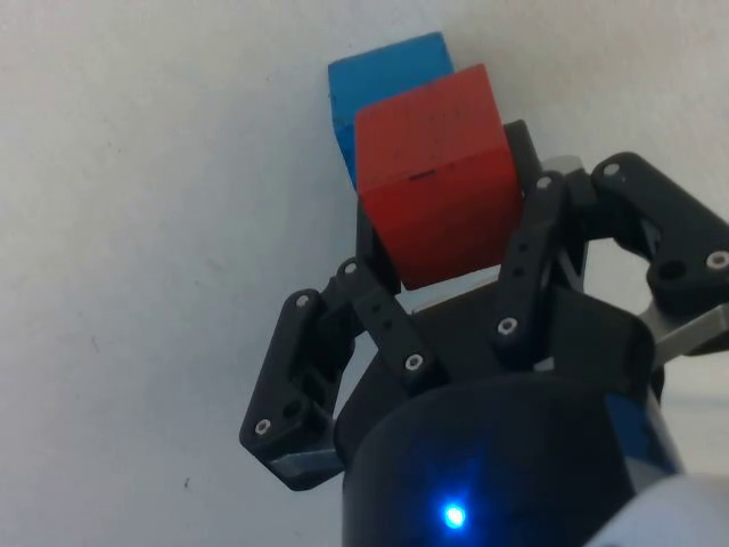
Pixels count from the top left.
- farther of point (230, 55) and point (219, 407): point (219, 407)
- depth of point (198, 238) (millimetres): 359
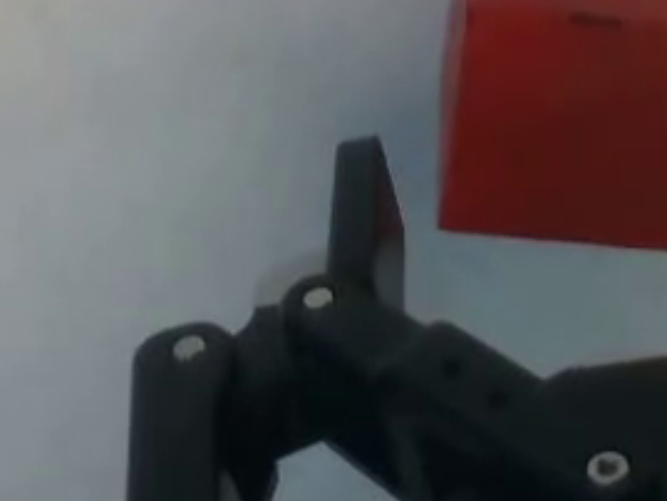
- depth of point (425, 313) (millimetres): 354
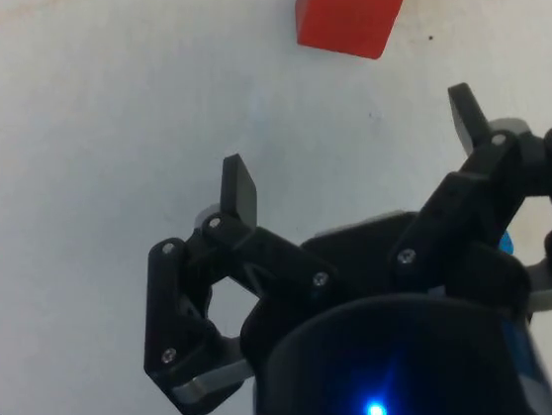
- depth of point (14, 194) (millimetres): 463
